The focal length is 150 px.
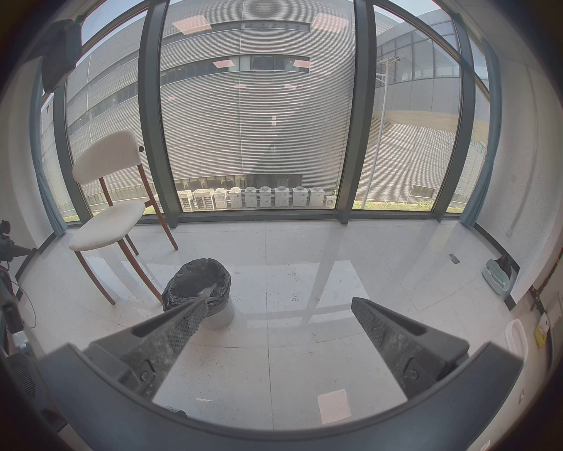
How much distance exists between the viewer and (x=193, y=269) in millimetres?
531

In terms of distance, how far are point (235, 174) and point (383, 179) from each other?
1.298 metres

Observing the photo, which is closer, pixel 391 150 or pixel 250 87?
pixel 250 87

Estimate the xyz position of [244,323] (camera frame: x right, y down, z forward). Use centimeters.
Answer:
(-16.0, 42.9, 59.6)

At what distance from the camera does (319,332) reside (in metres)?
0.568

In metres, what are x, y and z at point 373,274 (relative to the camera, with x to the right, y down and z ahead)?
(0.553, 0.281, 0.793)

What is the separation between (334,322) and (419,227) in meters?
1.359

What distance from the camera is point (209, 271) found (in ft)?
1.759

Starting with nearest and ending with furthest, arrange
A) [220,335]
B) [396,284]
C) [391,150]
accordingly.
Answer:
[220,335], [396,284], [391,150]

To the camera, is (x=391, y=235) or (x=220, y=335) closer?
(x=220, y=335)

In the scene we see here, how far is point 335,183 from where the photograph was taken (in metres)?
1.216

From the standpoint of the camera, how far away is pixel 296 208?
4.352 feet

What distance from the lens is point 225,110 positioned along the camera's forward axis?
84.0 centimetres

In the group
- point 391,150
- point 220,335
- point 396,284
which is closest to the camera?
point 220,335

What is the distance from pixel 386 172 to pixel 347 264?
953 millimetres

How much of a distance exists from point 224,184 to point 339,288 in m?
1.082

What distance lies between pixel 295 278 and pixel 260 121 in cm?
102.1

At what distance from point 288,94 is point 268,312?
4.206ft

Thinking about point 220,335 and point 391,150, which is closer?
point 220,335

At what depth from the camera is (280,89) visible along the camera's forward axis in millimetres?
788

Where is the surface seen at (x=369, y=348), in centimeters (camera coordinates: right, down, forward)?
(37.1, 51.0, 47.1)

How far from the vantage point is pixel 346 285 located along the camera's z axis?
2.473 ft

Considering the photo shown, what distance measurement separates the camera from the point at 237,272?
2.693 feet
